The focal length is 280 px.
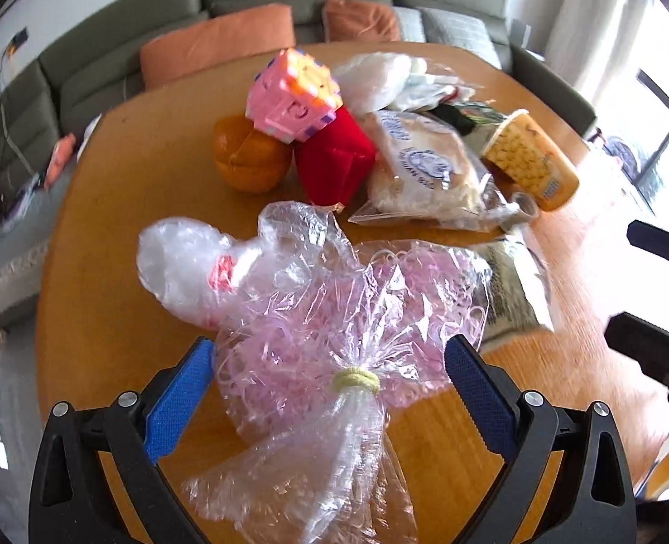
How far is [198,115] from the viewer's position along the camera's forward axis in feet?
0.841

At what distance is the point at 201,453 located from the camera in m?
0.115

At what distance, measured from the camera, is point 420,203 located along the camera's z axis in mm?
140

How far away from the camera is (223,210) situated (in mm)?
190

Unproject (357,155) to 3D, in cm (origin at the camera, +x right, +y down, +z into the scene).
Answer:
(1.2, -6.3, 14.3)

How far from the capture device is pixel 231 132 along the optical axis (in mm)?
145

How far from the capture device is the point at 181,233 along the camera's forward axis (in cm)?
11.5

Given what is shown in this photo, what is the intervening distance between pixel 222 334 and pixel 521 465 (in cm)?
11.6

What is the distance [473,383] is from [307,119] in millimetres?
139

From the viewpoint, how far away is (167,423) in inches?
2.57

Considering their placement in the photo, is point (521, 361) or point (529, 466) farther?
point (521, 361)

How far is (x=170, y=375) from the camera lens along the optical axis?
77mm

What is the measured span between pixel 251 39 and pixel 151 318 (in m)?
0.935

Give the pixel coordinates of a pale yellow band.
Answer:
(356, 381)

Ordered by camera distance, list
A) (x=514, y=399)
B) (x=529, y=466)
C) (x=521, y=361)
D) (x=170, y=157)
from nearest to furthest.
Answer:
(x=529, y=466)
(x=514, y=399)
(x=521, y=361)
(x=170, y=157)

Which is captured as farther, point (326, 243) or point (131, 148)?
point (131, 148)

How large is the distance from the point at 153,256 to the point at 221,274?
0.037 meters

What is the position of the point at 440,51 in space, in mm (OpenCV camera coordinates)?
(216, -447, 407)

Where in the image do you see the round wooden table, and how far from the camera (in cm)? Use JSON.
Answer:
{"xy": [118, 260], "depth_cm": 16.8}
